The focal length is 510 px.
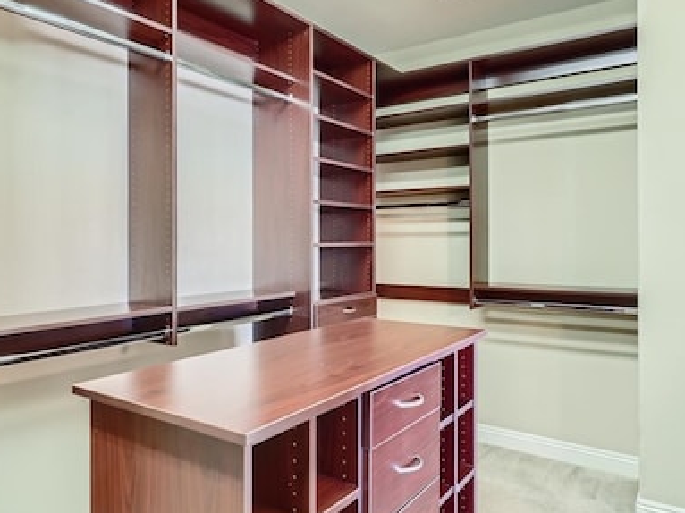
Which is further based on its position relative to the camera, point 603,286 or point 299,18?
point 603,286

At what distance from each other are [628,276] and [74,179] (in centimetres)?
300

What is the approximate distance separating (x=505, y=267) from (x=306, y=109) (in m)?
1.73

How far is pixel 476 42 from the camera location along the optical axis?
351 cm

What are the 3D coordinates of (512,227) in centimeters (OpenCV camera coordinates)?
(112, -20, 342)

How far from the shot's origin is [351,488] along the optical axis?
1.27 meters

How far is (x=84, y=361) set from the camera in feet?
6.95

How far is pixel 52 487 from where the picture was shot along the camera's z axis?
6.71 ft

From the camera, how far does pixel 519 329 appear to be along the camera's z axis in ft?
11.3

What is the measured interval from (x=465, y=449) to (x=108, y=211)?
5.72 feet

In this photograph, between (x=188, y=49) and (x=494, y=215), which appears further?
(x=494, y=215)

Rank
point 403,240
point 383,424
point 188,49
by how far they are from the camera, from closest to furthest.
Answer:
point 383,424 → point 188,49 → point 403,240

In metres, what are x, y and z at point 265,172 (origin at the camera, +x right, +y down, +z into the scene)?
(-0.44, -0.48, 2.83)

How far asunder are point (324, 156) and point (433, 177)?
2.79ft

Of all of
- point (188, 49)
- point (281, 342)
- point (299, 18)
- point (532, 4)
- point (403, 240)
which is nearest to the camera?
point (281, 342)

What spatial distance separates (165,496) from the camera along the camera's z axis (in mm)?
1057

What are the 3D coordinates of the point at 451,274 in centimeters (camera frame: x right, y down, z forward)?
(76, 12, 365)

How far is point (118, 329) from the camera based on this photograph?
2.07 metres

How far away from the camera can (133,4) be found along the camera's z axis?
6.99 ft

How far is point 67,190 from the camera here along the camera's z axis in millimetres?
2033

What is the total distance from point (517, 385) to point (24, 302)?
2.90 meters

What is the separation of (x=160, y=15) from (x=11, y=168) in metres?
0.85

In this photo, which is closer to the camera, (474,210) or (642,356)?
(642,356)
